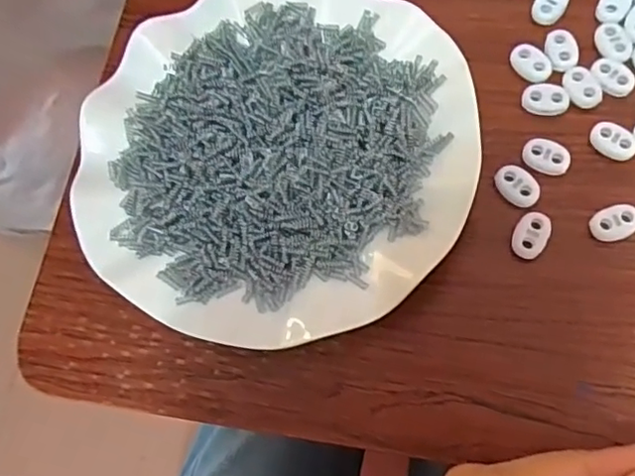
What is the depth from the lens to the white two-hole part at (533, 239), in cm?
27.9
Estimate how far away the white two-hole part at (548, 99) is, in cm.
29.8
